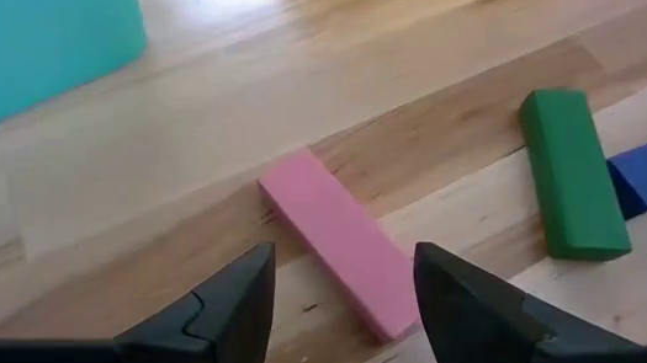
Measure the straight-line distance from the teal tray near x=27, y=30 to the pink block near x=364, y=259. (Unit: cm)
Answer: Roughly 15.9 cm in a straight line.
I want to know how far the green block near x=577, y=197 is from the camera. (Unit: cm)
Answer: Depth: 15.6 cm.
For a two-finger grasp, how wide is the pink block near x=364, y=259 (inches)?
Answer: Around 1.0 in across.
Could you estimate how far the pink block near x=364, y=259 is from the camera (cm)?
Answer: Roughly 14.8 cm.
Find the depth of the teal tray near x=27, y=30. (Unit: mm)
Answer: The depth is 156 mm.
